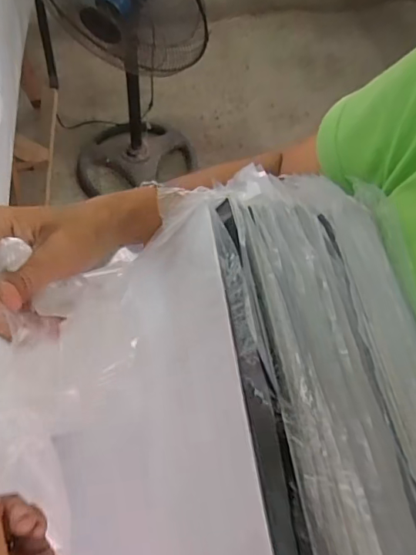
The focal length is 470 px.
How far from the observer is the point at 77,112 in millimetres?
1510

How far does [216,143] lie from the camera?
1.586 meters

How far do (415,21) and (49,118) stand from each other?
52.29 inches

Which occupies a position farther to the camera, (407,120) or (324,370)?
(407,120)

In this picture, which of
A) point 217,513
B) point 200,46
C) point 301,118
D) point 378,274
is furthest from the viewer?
point 301,118

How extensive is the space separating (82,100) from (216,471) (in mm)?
1508

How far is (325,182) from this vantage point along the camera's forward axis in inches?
11.99

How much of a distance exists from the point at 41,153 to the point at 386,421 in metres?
1.152

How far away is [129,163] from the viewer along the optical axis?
1417mm

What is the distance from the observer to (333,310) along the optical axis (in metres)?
0.276

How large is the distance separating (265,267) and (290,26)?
1.779 m

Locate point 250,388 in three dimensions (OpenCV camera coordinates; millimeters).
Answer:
(18, 54, 243)

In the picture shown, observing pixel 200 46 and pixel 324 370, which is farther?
pixel 200 46

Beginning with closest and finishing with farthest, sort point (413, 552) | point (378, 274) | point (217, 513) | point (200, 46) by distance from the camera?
point (413, 552)
point (217, 513)
point (378, 274)
point (200, 46)

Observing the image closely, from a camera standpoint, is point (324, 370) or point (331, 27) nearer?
point (324, 370)

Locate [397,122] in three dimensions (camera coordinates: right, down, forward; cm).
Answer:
(10.4, -9.0, 29.1)

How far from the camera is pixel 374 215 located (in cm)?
29.6

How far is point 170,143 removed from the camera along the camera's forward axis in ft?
4.936

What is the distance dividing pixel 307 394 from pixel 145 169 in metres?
1.298

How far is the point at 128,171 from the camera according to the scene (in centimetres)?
143.9

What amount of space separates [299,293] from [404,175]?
0.296 ft

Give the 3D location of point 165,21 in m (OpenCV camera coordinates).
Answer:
(-0.101, -0.570, 1.013)

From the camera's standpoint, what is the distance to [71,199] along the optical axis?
1459 mm
